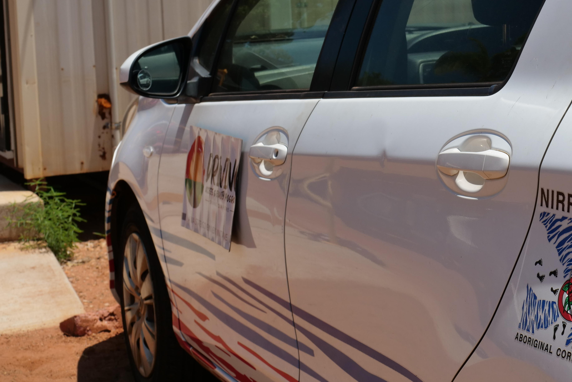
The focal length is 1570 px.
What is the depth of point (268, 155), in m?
3.329
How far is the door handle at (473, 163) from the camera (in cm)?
244.6
